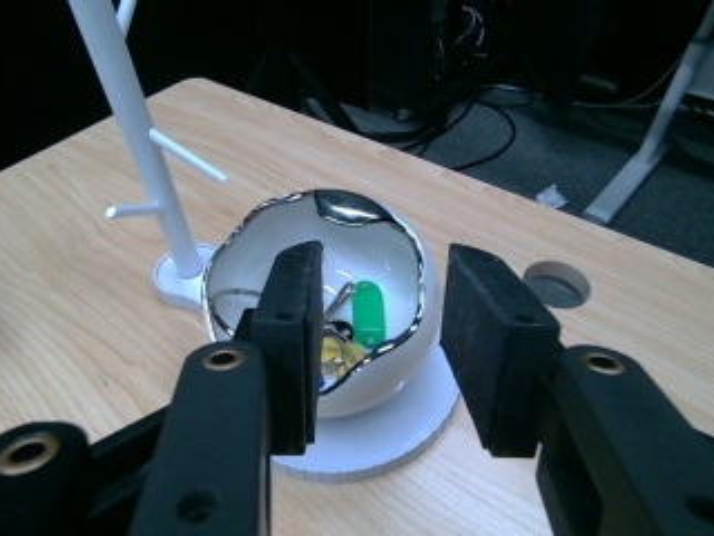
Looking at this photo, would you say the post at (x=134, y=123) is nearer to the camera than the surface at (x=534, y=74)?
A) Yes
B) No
A)
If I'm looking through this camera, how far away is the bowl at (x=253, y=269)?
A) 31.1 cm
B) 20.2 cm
A)
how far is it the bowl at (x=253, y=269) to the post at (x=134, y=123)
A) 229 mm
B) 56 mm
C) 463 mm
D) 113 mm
D)
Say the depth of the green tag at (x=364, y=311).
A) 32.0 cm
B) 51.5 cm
A)
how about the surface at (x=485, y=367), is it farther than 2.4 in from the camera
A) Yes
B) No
A)
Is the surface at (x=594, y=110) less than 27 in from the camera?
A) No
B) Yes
A)
